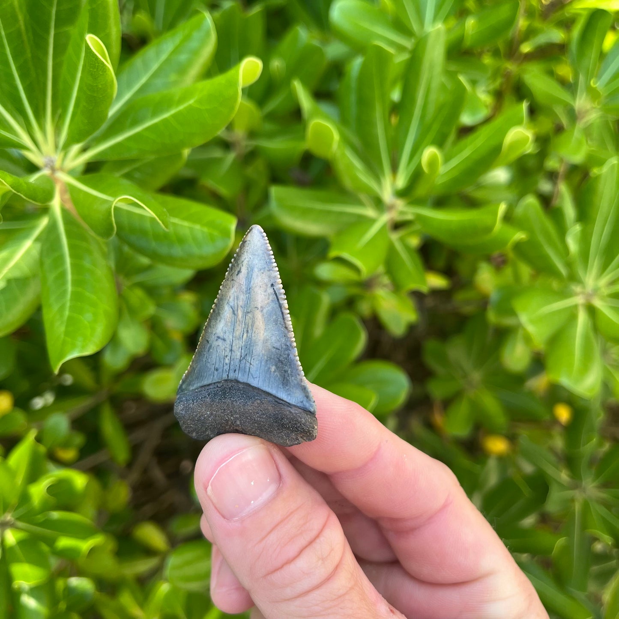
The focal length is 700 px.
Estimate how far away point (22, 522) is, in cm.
26.2
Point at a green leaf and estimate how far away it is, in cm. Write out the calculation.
Location: (173, 116)
Edge pixels: (73, 162), (261, 70)
Apparent size = sqrt((261 - 73)^2 + (162 - 70)^2) = 209 px
Actual size ≈ 6.3 cm
Distance from the camera = focal length * actual size / apparent size = 700 * 6.3 / 209 = 21.1 cm
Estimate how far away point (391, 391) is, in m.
0.29
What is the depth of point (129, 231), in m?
0.22
